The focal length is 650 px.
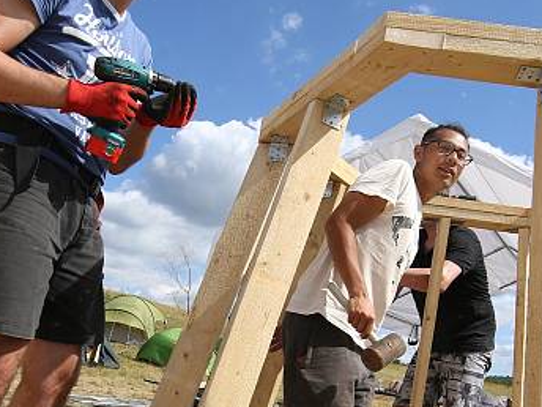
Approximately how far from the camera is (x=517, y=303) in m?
4.10

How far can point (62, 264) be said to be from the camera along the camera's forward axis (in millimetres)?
2391

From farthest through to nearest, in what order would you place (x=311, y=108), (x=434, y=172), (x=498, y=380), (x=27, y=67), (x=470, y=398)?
(x=498, y=380)
(x=470, y=398)
(x=434, y=172)
(x=311, y=108)
(x=27, y=67)

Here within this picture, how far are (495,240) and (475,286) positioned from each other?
17.8 ft

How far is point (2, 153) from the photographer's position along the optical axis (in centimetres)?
219

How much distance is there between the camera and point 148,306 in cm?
2151

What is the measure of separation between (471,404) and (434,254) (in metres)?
1.01

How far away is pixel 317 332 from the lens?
2635 millimetres

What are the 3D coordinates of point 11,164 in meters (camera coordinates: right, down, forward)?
(-0.79, -0.11, 2.18)

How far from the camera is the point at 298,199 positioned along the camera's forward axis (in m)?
2.35

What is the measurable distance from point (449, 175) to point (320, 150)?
3.05ft

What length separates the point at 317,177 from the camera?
2.39 m

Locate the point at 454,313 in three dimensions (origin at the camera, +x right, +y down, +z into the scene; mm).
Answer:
(1257, 745, 4301)

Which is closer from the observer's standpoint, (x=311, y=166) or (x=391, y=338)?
(x=311, y=166)

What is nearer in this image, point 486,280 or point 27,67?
point 27,67

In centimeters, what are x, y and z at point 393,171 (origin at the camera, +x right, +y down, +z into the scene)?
(53, -14, 279)

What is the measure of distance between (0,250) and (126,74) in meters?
0.72

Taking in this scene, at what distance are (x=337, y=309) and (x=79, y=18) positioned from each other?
140 centimetres

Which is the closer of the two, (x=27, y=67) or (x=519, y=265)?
(x=27, y=67)

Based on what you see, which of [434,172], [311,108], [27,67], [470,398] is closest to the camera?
[27,67]

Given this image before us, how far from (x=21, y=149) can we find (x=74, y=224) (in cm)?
31

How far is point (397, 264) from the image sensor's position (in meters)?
2.75

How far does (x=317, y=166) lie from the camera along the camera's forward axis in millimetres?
2404
